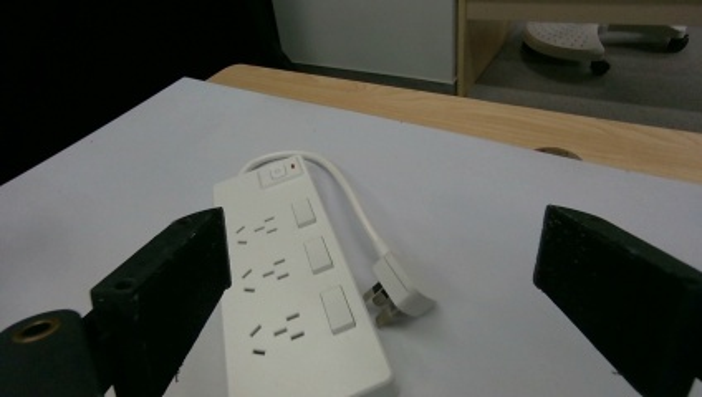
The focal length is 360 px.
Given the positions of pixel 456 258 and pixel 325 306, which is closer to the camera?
pixel 325 306

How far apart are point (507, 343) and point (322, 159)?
8.63 inches

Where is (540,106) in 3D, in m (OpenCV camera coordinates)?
(0.709, -0.342, 1.336)

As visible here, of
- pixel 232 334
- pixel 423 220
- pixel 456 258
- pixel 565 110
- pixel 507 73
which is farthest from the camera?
pixel 507 73

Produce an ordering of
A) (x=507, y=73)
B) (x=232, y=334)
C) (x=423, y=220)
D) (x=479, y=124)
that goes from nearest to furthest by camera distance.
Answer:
(x=232, y=334) < (x=423, y=220) < (x=479, y=124) < (x=507, y=73)

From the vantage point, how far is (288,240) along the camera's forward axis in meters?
0.258

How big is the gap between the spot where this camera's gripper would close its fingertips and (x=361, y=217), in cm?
14.8

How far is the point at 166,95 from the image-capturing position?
0.556m

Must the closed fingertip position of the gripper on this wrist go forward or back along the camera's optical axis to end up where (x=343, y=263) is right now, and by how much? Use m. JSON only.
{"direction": "forward", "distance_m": 0.121}

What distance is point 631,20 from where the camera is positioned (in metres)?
1.052

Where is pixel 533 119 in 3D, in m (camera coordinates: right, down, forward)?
(0.193, -0.082, 0.377)

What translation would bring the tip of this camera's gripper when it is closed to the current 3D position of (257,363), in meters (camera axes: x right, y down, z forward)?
(-0.060, 0.084, 0.085)

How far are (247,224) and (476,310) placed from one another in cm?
17.4

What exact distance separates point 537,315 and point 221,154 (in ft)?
1.114

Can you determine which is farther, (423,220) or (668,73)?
(668,73)

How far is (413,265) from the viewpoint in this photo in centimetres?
25.3

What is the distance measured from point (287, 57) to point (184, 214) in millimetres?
1501

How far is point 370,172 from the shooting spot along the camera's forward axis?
13.12 inches

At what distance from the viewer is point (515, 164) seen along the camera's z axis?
12.00 inches

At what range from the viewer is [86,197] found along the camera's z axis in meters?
0.392

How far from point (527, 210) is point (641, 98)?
4.539 ft

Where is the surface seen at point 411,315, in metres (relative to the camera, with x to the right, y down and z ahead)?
(0.036, 0.070, 0.213)

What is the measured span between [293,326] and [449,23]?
4.430ft

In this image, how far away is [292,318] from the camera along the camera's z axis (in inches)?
8.38

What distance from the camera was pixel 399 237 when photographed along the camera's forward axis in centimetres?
27.3

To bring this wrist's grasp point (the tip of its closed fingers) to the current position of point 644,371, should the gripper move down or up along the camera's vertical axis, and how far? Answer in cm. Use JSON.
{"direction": "down", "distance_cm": 2.6}

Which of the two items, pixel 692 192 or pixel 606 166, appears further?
pixel 606 166
